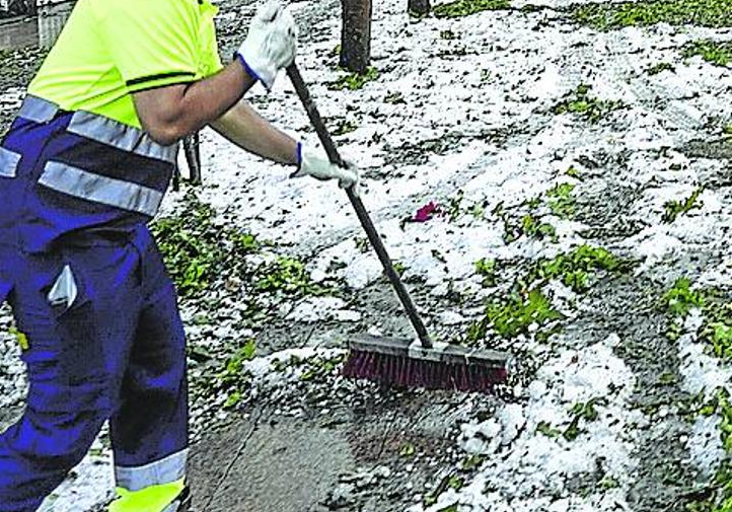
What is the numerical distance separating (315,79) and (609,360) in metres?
6.89

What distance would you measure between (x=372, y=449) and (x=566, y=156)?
427 centimetres

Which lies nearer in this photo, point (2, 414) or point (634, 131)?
point (2, 414)

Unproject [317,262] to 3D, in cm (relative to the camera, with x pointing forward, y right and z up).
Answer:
(654, -22, -3)

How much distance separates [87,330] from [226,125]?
2.13 feet

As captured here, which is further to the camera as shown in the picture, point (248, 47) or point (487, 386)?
point (487, 386)

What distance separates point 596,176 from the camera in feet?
25.9

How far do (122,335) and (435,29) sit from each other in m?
12.0

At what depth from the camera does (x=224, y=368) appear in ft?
17.3

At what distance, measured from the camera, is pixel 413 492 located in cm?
418

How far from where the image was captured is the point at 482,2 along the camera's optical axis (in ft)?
59.5

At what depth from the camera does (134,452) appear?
145 inches

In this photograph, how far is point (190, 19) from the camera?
3271 millimetres

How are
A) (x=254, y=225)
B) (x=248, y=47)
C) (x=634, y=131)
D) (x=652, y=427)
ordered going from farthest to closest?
1. (x=634, y=131)
2. (x=254, y=225)
3. (x=652, y=427)
4. (x=248, y=47)

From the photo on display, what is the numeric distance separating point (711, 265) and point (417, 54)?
23.8ft

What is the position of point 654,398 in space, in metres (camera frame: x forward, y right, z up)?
(4.75, 0.97, -0.48)

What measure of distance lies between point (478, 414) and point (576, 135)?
4711 millimetres

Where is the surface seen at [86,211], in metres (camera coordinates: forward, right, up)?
(3.30, -0.64, 0.10)

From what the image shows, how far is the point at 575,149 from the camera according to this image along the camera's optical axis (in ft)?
28.3

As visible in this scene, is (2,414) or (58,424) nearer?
(58,424)

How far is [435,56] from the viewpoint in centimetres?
1292

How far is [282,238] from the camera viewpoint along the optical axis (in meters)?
6.92

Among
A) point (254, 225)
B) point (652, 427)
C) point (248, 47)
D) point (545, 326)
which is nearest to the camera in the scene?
point (248, 47)
